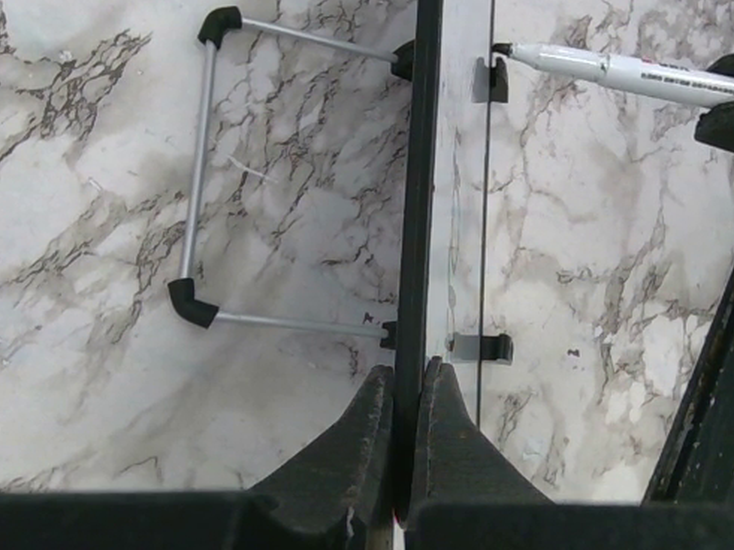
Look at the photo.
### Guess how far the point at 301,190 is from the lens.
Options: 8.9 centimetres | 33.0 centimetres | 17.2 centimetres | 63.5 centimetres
33.0 centimetres

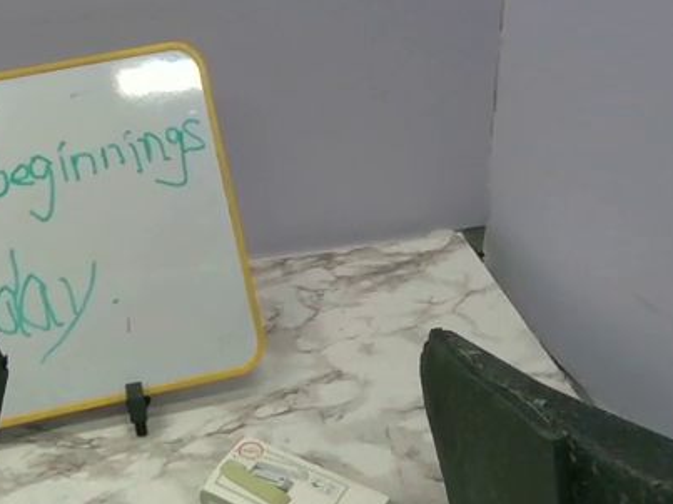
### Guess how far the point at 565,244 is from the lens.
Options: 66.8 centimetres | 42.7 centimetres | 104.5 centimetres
66.8 centimetres

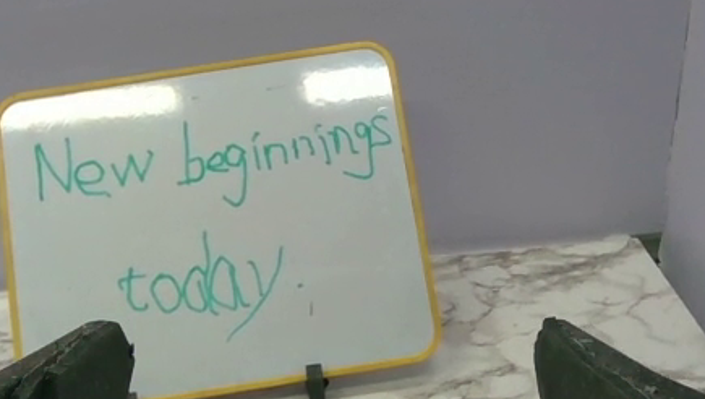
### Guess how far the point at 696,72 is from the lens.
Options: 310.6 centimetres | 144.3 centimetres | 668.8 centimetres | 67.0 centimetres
67.0 centimetres

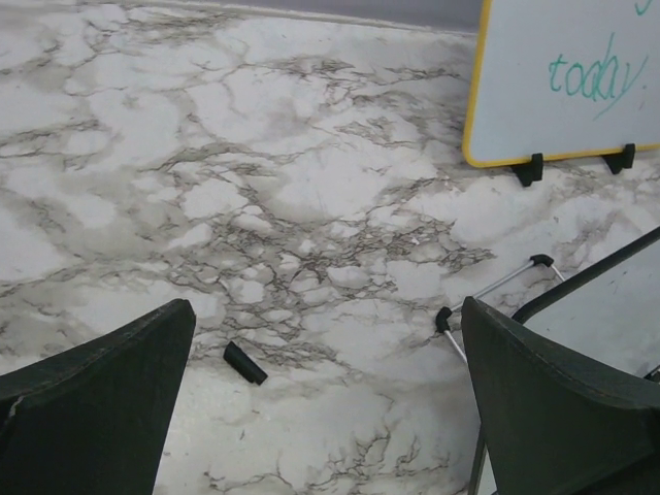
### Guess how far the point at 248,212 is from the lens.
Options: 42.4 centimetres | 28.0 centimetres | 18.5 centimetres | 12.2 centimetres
42.4 centimetres

